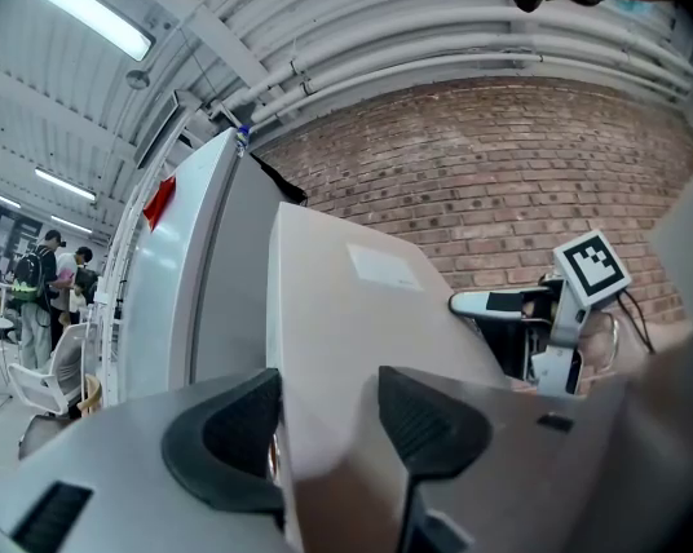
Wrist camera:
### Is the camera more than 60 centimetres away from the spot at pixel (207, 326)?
no

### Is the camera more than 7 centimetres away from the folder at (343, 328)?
yes

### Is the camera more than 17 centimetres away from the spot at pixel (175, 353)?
yes

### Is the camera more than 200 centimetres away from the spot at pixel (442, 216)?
no

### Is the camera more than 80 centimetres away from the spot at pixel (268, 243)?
no

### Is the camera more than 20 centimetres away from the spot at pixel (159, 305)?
yes

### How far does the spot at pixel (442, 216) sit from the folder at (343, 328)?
approx. 78.9 centimetres

